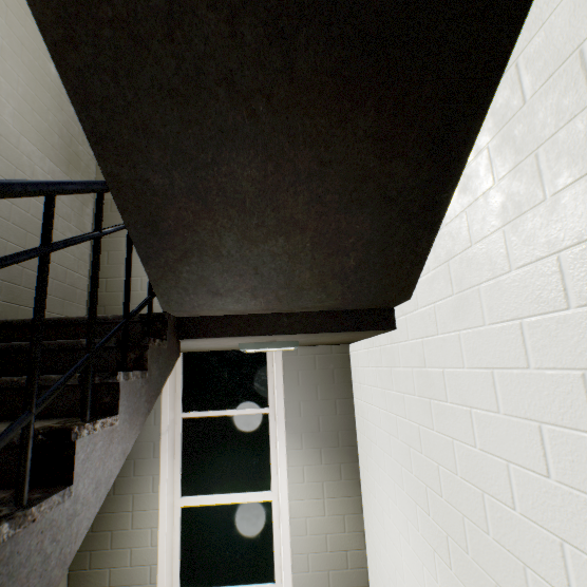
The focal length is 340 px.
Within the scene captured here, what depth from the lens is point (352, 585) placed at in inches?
133

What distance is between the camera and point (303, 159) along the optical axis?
1375 mm

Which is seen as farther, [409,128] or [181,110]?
[409,128]

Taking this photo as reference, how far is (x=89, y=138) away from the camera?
4.12ft

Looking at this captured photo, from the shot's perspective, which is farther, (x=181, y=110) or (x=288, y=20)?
(x=181, y=110)

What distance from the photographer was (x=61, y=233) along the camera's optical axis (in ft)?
11.4

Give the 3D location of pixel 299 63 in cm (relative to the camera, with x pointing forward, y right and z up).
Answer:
(113, 2, 76)

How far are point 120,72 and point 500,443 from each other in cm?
188

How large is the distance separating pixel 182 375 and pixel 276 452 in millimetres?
1390

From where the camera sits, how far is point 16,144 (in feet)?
9.53

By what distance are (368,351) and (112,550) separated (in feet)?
10.7

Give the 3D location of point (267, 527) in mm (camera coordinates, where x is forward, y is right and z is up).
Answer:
(3632, -284, -2541)

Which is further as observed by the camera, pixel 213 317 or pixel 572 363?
pixel 213 317

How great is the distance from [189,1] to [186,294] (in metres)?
1.29

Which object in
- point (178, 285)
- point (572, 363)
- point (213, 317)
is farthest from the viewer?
point (213, 317)

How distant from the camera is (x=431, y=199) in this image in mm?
1556

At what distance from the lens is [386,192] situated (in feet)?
4.97

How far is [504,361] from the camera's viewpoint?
4.09ft

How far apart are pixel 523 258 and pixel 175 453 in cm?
382

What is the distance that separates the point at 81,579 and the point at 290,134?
14.8ft

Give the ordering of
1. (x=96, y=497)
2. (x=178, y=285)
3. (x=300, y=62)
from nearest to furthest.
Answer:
(x=300, y=62) < (x=96, y=497) < (x=178, y=285)

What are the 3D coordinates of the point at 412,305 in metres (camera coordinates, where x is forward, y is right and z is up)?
(2.06, 0.72, -0.07)

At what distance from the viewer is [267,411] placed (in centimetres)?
387
